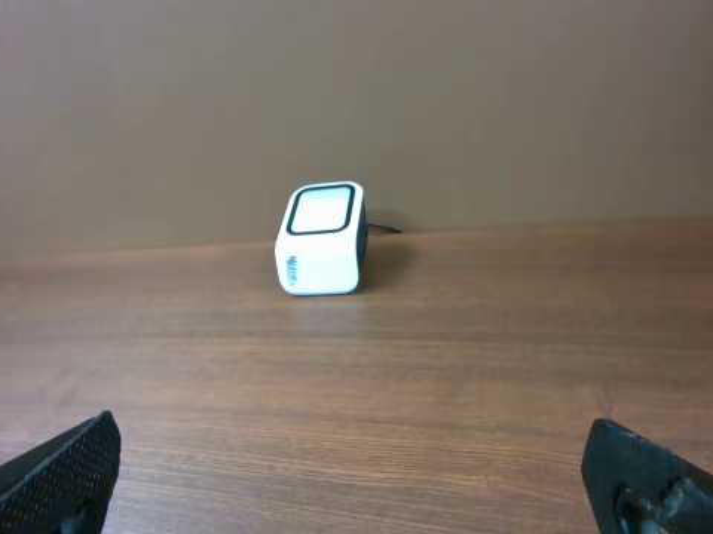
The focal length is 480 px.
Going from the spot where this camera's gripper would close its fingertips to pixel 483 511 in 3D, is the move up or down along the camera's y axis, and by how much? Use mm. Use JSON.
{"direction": "down", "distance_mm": 103}

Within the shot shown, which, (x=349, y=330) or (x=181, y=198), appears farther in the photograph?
(x=181, y=198)

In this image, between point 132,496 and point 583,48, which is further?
point 583,48

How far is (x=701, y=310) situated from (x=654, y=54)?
0.266 metres

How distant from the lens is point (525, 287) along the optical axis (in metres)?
0.472

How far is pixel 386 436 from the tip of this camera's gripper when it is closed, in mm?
250

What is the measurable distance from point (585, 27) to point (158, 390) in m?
0.539

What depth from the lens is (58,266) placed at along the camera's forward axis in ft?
2.402

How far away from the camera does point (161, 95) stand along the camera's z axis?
615 millimetres

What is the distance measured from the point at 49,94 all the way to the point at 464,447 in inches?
27.05

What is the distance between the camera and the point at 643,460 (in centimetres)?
7.7

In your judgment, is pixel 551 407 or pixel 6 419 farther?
pixel 6 419

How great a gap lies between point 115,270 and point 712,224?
746mm

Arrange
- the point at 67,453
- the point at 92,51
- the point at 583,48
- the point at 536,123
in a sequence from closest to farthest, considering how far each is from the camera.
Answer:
the point at 67,453, the point at 583,48, the point at 536,123, the point at 92,51

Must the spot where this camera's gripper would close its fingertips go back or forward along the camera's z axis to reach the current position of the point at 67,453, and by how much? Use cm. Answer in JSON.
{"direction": "back", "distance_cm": 1.8}

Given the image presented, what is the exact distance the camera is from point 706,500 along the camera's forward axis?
6.4 cm

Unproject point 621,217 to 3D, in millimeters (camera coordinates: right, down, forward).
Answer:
(314, -59, 570)

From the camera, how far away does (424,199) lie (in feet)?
2.001

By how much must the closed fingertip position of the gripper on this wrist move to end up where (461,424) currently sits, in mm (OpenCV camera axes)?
(73, 74, 235)

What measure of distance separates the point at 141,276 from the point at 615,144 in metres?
0.606

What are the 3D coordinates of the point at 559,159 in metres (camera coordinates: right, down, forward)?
(0.232, -0.124, 0.553)

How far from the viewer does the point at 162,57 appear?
1.932 feet

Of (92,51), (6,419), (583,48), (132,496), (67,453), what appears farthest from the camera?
(92,51)

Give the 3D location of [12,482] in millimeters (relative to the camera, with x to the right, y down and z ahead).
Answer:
(-48, 30, 66)

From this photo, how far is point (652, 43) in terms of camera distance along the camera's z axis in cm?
48.0

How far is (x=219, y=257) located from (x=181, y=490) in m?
0.387

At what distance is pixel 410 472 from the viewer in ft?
0.989
